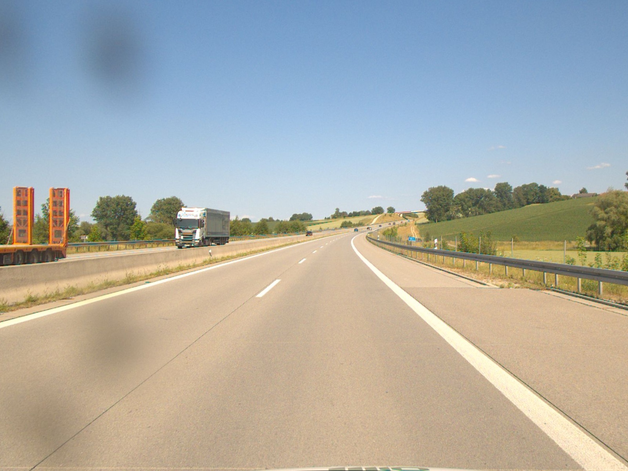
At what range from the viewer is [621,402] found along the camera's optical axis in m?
5.82

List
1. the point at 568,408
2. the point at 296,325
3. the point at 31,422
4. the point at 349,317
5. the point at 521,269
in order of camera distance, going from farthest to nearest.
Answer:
the point at 521,269 > the point at 349,317 > the point at 296,325 > the point at 568,408 > the point at 31,422

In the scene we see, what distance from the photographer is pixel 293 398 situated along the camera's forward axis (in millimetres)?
6034

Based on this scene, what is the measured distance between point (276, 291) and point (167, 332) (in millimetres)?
7426

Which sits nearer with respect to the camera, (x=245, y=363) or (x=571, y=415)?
(x=571, y=415)

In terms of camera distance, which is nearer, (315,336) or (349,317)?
(315,336)

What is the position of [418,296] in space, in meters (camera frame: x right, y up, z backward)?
(2.73, -1.50, -16.38)

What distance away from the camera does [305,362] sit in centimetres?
772

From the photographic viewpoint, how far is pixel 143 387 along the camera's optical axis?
649cm

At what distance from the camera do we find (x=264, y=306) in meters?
13.7

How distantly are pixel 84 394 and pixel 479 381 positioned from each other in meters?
4.00

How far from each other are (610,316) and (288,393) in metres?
8.38

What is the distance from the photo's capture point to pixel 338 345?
8.92 metres

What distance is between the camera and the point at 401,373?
712 centimetres

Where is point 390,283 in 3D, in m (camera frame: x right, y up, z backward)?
(2.45, -1.47, -20.30)

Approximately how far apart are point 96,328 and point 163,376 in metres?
4.04

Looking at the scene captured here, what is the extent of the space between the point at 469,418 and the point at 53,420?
11.3ft

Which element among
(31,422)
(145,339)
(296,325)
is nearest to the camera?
(31,422)

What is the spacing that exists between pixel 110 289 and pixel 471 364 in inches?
502

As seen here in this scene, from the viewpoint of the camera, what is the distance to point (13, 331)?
10.1 meters

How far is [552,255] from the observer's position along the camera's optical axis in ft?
75.0

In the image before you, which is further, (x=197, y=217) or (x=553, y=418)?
(x=197, y=217)

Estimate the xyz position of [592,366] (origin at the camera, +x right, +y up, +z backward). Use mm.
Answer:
(3361, -1507, -7515)
